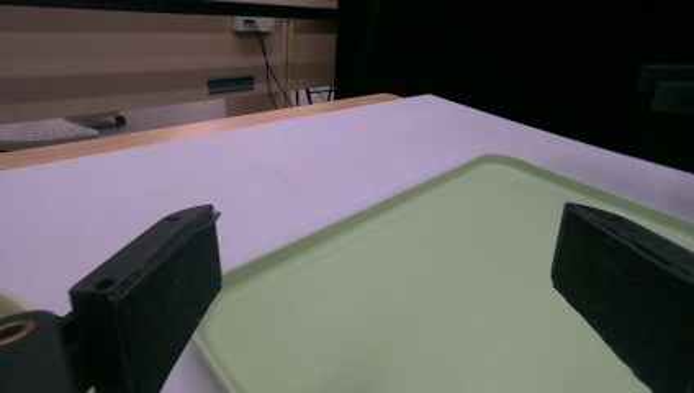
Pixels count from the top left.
Report the depth value at the tray located at [426, 271]. Answer: Around 237 millimeters.
Determine whether the spot at [172, 169] is positioned at a distance of less than 600 millimeters from the camera. Answer yes or no. Answer: yes
Give the 3D distance separating the spot at [241, 356] and the tray located at [426, 271]. Answer: Roughly 127 millimeters in a straight line.
The spot at [236, 221] and the spot at [264, 179]: which is further from the camera? Answer: It would be the spot at [264, 179].
